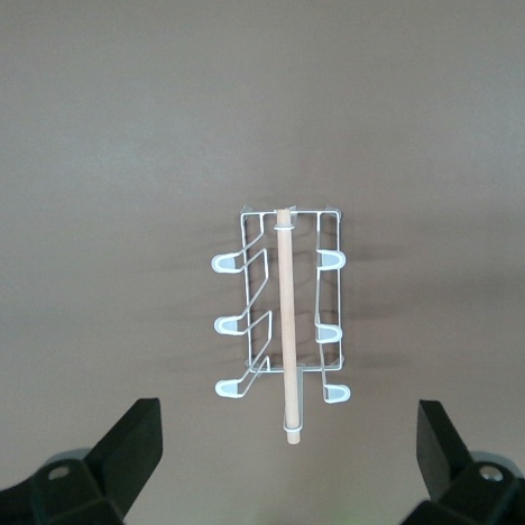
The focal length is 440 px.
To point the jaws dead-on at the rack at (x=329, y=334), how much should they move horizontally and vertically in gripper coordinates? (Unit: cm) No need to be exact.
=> 2cm right, 4cm down
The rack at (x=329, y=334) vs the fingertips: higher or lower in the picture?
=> higher
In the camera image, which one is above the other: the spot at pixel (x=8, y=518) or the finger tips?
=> the finger tips
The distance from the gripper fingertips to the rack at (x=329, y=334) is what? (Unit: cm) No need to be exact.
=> 30cm
